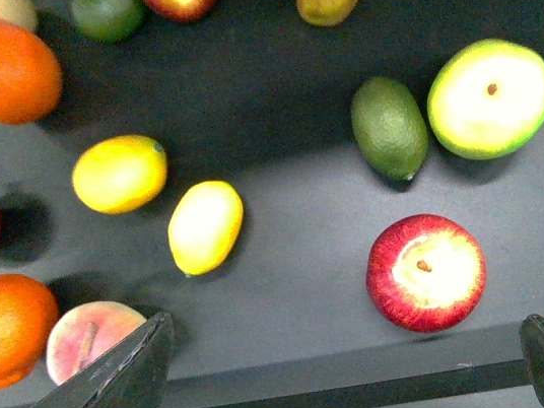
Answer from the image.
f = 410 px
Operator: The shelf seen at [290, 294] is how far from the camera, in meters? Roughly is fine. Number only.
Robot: 0.35
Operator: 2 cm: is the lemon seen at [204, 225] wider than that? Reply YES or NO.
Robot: YES
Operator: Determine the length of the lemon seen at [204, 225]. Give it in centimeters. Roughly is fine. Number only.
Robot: 8
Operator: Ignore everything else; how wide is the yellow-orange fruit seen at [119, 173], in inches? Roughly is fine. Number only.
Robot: 3
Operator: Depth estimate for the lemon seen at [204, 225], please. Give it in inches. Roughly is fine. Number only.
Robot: 13
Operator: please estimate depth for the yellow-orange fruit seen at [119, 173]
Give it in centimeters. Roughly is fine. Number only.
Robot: 35
